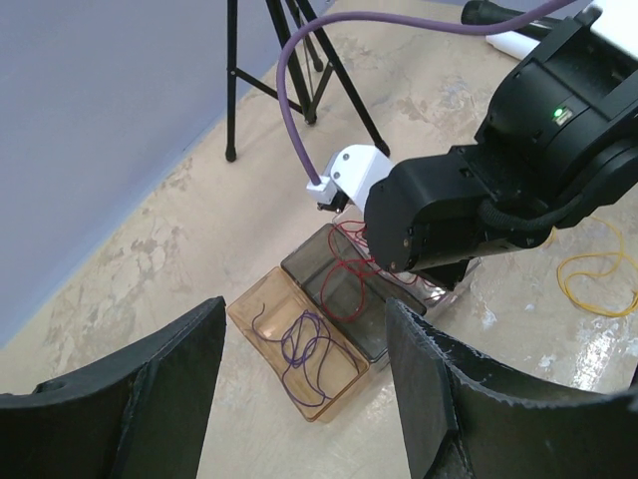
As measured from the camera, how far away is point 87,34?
535 millimetres

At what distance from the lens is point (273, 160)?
2.104 feet

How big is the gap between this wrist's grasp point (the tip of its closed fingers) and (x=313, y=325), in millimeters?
342

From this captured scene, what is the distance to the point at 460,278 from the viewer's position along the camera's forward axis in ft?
1.155

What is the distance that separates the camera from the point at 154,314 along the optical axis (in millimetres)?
540

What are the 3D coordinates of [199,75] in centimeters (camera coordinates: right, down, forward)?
(-22.5, -30.0, 69.2)

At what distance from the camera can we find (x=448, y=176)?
21.7 centimetres

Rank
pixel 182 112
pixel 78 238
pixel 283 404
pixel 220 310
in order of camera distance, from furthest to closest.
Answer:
pixel 182 112
pixel 78 238
pixel 283 404
pixel 220 310

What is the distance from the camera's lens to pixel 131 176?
66.1 cm

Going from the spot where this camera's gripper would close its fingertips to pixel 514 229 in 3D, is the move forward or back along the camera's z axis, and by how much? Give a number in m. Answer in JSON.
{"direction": "forward", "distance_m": 0.075}

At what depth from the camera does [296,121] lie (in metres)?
0.677

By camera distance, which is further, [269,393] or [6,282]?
[6,282]

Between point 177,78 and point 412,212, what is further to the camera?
point 177,78

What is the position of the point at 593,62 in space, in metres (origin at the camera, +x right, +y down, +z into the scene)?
(0.133, -0.090, 0.191)

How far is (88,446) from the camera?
60 mm

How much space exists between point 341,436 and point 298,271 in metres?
0.194

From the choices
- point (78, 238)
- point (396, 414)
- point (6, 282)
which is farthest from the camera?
point (78, 238)

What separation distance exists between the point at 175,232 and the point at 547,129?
1.773 feet

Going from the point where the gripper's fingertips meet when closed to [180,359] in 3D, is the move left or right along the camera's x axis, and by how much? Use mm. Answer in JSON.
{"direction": "left", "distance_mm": 29}

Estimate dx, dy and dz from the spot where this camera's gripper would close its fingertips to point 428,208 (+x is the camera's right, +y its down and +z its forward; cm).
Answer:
(6.2, -4.3, 5.6)

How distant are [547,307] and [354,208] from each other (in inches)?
10.67

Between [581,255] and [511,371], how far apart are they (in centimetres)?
45.3

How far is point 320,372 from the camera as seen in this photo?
0.450m

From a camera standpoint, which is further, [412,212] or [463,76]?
[463,76]

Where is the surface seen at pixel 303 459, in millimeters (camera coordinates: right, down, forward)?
(-23, 229, 408)

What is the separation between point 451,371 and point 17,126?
0.639 metres

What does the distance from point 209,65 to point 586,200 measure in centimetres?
67.7
